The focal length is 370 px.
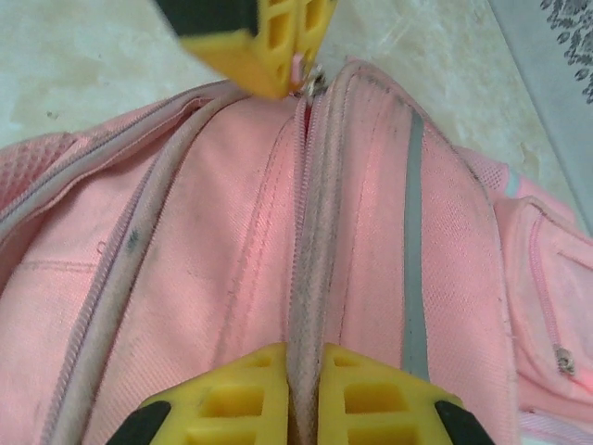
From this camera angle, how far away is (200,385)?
6.9cm

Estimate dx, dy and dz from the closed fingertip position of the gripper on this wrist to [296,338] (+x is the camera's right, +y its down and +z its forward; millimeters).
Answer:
(-1, -11, -14)

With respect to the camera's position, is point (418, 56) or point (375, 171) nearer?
point (375, 171)

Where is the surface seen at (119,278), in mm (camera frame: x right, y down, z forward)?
(-49, 14, 99)

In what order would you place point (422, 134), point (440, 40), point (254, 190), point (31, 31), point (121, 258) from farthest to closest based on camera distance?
point (440, 40) > point (31, 31) > point (422, 134) > point (254, 190) > point (121, 258)

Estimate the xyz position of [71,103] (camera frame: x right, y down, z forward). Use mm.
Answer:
(-132, -72, 211)

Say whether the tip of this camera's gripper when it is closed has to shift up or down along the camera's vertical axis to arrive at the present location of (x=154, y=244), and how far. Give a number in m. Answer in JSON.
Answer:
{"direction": "up", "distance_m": 0.030}

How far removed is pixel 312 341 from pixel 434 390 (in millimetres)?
26

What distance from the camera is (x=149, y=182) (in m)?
0.115

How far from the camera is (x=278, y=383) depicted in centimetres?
7.0

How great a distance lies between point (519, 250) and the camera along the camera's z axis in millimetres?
211

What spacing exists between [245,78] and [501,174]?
22.3 centimetres

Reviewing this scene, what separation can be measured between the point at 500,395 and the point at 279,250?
112 millimetres

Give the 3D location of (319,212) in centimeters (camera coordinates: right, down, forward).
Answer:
(0.6, -0.4, 9.8)

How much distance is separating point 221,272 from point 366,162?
0.214ft

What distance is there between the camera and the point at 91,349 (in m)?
0.091

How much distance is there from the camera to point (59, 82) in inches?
8.38

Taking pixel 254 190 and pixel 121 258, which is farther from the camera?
pixel 254 190

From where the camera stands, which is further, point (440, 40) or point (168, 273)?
point (440, 40)

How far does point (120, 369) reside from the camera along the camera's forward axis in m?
0.091

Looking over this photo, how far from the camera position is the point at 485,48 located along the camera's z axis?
1.511 feet

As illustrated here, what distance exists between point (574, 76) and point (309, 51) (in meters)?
0.490

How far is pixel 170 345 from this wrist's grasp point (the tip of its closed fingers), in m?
0.034

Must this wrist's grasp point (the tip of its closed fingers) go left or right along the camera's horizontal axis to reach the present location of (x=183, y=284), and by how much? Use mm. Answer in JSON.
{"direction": "left", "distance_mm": 33}

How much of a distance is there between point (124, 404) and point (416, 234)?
0.374 feet

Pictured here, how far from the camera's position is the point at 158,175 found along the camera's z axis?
4.58 inches

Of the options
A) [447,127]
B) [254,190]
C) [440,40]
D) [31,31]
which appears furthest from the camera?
[440,40]
